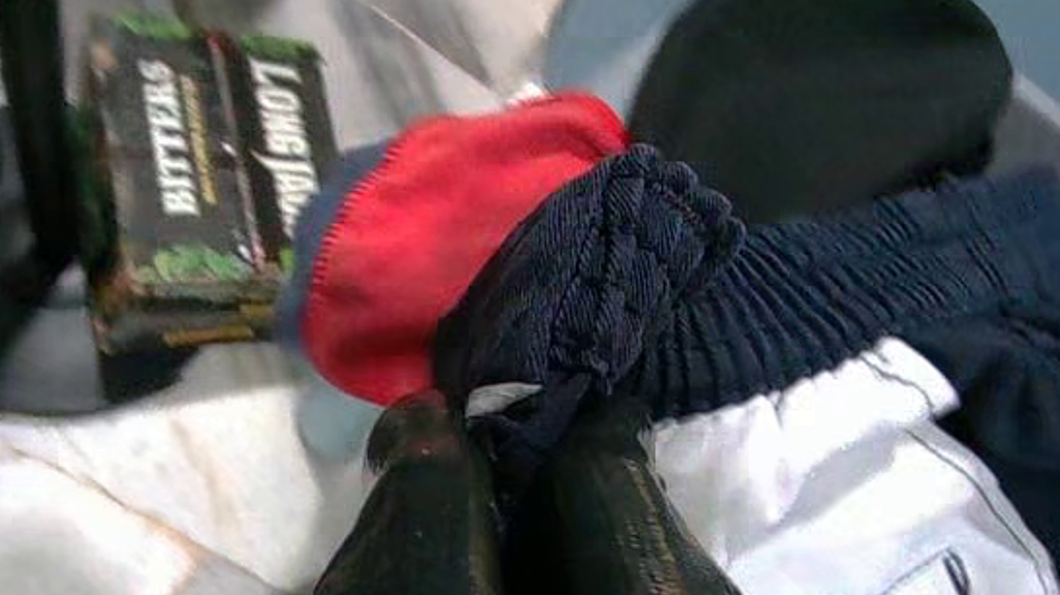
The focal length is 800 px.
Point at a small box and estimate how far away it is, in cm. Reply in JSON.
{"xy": [211, 137], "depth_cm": 61.6}
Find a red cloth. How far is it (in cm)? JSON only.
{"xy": [426, 218], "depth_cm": 13.1}
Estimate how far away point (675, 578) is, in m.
0.06
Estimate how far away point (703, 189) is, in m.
0.09
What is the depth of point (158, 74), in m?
0.61
